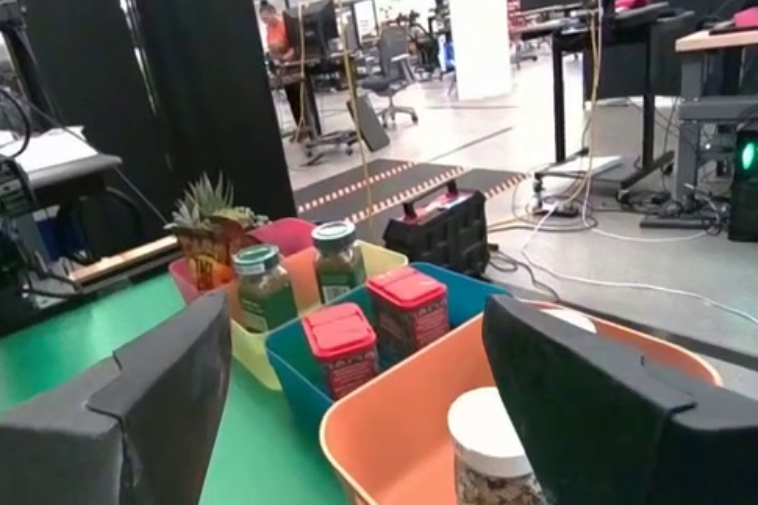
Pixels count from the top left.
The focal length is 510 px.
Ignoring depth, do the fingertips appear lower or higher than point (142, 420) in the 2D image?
In the 2D image, the fingertips appear higher than point (142, 420).
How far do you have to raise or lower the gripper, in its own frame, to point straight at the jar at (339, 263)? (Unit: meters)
It's 0.154 m down in the gripper's frame.
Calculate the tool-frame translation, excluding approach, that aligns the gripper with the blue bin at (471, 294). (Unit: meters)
It's 0.130 m right and 0.163 m down.
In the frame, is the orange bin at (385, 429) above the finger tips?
No.
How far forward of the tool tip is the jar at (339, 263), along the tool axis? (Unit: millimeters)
About 360 mm, forward only.
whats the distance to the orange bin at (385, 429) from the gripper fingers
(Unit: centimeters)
About 25.2 cm straight-line.
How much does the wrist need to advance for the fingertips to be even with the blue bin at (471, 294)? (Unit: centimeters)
31.2 cm.
